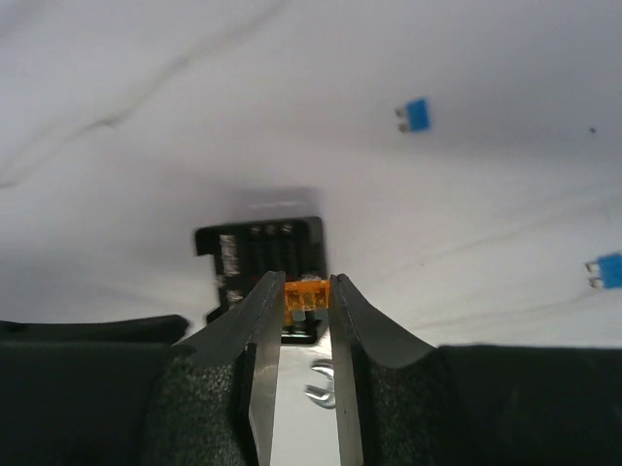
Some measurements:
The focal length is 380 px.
<question>Depth of the small orange fuse at (305, 295) from the viewer (centimeters)?</question>
<answer>Approximately 14.8 centimeters</answer>
<question>How far does pixel (290, 139) lie from the point of view of this shot (centimeters)?</question>
<answer>Approximately 27.0 centimeters</answer>
<question>Camera-to-pixel (21, 176) range (centimeters)?</question>
<answer>Approximately 36.1 centimeters</answer>
